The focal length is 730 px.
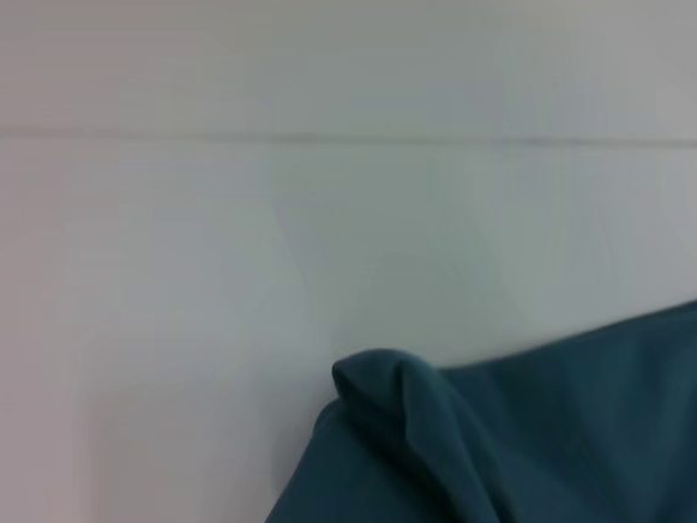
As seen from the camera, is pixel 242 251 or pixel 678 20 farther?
pixel 678 20

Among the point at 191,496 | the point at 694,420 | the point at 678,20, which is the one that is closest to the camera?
the point at 191,496

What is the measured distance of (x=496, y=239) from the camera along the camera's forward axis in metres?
0.38

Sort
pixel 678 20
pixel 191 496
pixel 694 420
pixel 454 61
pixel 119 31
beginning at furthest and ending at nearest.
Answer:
pixel 678 20
pixel 454 61
pixel 119 31
pixel 694 420
pixel 191 496

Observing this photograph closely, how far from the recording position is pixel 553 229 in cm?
39.5

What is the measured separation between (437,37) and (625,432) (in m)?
0.28

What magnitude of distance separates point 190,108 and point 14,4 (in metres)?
0.11

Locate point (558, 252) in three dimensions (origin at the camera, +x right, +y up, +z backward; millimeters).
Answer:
(110, 5, -385)

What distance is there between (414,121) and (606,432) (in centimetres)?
19.8

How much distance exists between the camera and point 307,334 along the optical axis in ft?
1.00

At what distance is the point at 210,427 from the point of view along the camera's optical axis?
0.876ft

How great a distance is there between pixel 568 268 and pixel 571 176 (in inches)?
2.96

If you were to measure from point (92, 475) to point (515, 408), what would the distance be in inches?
6.67

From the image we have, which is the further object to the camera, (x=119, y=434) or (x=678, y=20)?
(x=678, y=20)

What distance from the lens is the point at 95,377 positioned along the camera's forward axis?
266mm

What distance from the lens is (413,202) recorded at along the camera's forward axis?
1.230ft

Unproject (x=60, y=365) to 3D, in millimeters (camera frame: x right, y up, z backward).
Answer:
(-104, -38, -265)

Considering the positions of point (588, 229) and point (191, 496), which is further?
point (588, 229)

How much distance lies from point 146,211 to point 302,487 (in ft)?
0.45

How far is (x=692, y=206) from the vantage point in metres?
0.45

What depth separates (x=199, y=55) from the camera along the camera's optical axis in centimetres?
39.8

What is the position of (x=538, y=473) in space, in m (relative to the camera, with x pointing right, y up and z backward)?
(0.076, -0.085, -0.293)

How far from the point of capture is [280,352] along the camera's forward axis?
0.29 metres
